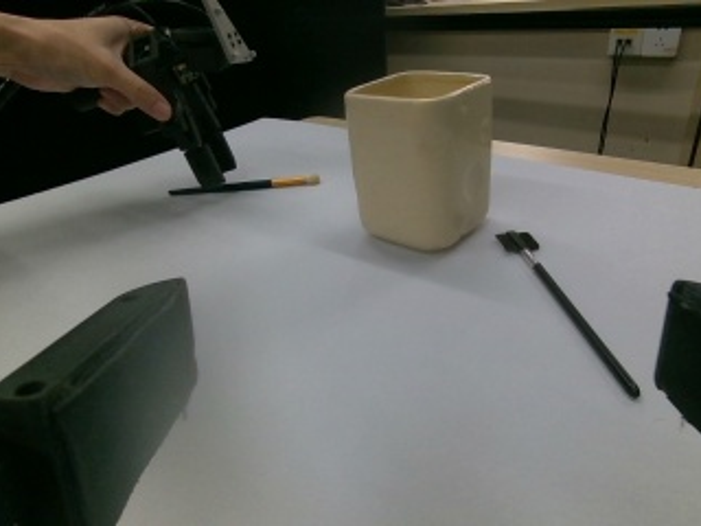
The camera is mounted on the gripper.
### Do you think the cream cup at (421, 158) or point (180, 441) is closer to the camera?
point (180, 441)

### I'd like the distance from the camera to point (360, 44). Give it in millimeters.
about 1356 millimeters

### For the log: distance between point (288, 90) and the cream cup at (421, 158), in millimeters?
about 1061 millimeters

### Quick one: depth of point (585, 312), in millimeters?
about 268 millimeters

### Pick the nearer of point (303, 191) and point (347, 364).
point (347, 364)

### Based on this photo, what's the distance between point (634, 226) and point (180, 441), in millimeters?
about 331 millimeters

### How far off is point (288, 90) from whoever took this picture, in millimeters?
about 1267 millimeters

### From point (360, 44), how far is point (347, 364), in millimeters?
about 1291 millimeters

